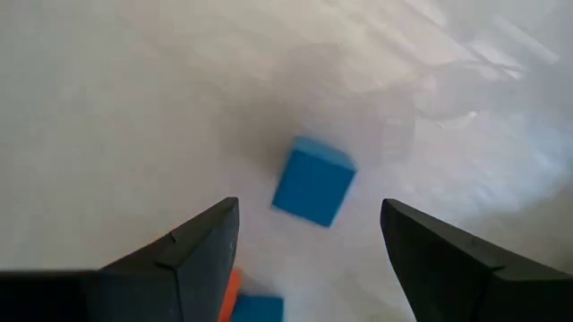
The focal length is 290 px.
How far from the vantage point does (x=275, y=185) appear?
0.164 m

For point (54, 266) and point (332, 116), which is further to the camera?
point (54, 266)

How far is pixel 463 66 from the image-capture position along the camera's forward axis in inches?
5.34

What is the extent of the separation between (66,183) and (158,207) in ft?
0.201

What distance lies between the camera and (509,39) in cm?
13.0

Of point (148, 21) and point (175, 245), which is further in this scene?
point (148, 21)

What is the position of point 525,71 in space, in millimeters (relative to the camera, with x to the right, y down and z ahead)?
(112, -41, 133)

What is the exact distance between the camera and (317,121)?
0.496 feet

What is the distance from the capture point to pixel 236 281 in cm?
17.8

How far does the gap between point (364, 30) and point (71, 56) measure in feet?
0.509

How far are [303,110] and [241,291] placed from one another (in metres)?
0.123

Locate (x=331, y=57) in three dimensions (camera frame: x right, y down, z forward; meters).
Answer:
(0.023, -0.050, 0.142)

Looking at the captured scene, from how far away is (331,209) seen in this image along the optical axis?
148mm

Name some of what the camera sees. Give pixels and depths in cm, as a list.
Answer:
- blue cube (312, 182): 14.4 cm

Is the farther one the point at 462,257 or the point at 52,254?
the point at 52,254

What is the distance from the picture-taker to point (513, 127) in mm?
140

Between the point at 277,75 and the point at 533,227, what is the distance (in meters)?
0.157

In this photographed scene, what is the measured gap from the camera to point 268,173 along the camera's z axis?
0.163 m
